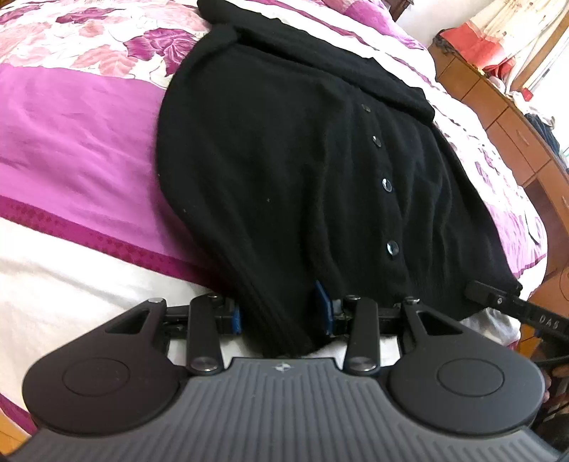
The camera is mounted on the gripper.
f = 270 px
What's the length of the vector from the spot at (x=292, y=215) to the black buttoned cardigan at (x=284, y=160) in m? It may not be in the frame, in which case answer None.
0.041 m
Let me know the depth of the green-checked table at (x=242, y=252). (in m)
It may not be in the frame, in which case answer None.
None
